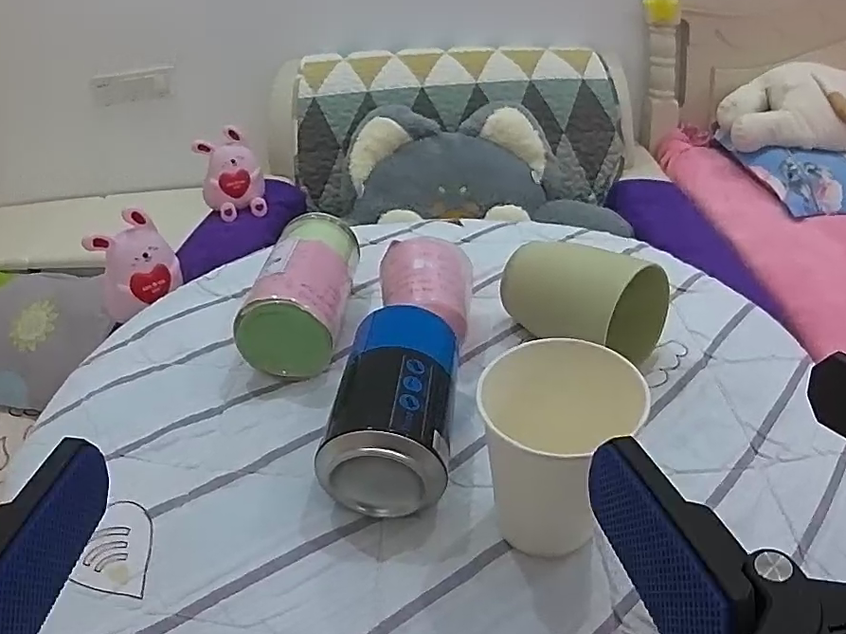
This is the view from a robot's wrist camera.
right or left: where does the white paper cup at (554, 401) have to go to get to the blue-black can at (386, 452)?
left
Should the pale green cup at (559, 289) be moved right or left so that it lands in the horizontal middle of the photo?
left
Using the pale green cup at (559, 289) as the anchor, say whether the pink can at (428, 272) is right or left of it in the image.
left
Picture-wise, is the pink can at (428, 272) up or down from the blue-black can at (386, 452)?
up
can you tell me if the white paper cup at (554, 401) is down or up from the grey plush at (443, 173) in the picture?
down
